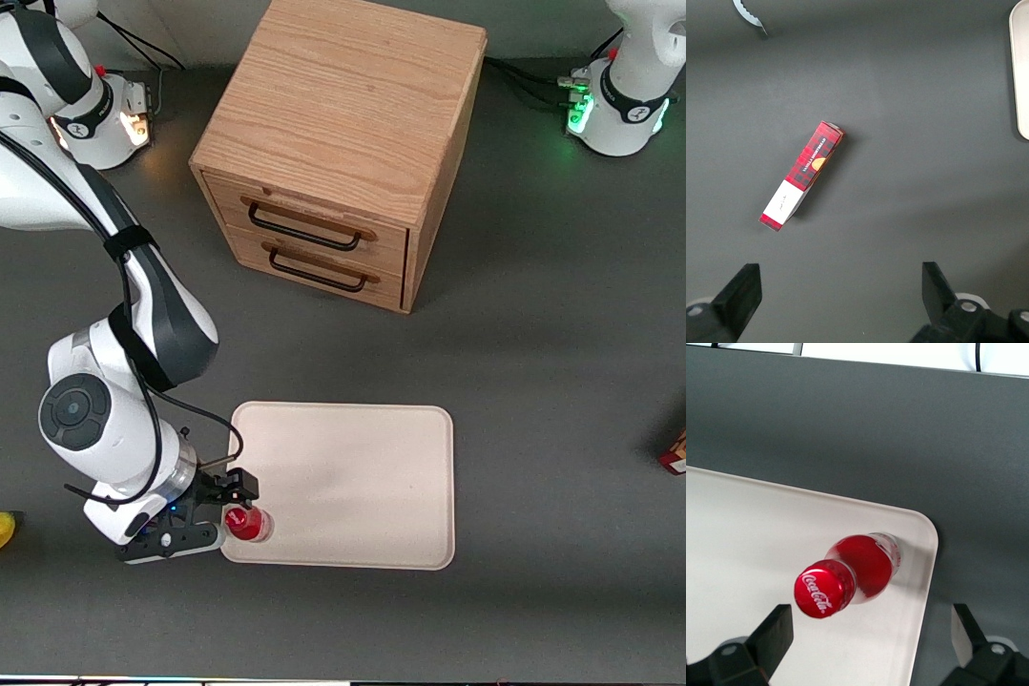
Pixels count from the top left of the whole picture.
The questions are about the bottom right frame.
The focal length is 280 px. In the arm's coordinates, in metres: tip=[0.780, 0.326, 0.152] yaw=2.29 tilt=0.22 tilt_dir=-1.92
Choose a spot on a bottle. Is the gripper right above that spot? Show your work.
Bottle: pixel (848, 574)
Where the gripper would land: (879, 593)
Gap right in the picture ≈ -0.009 m
Gap up in the picture ≈ 0.021 m
Picture right, in the arm's axes = (cos(yaw), sin(yaw)) = (cos(2.29), sin(2.29)) = (-0.659, 0.752)
Picture up, in the arm's axes = (-sin(yaw), cos(yaw)) = (-0.752, -0.659)
Move = gap right × picture right + gap up × picture up = -0.009 × (-0.659, 0.752) + 0.021 × (-0.752, -0.659) = (-0.010, -0.021) m
New position = tip + move = (0.780, 0.326) + (-0.010, -0.021) = (0.770, 0.305) m
Distance to move = √((-0.010)² + (-0.021)²) = 0.023 m
Lined up (within 0.02 m)? 0.023 ≥ 0.02, so no
